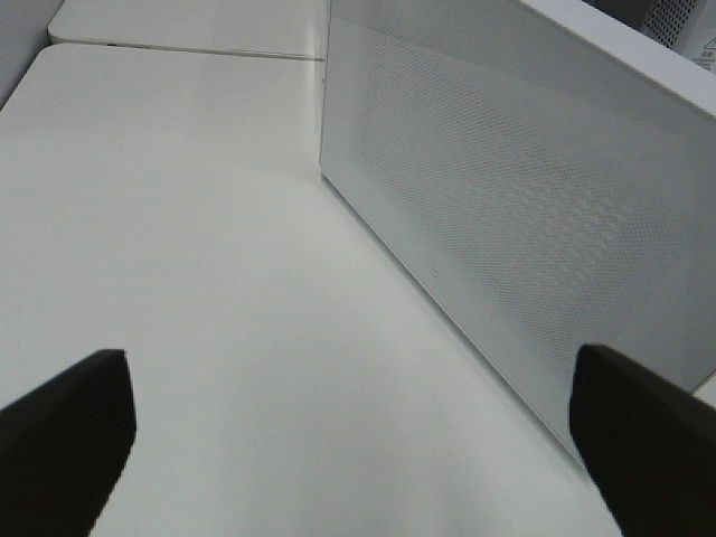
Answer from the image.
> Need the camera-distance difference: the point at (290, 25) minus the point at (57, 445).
~62.4 cm
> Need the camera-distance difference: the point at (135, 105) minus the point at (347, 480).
~23.7 cm
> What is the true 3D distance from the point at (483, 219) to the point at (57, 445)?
~29.2 cm
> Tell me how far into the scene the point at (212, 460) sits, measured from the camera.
~33.8 cm
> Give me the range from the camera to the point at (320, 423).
~36.0 cm
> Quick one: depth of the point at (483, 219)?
~34.8 cm
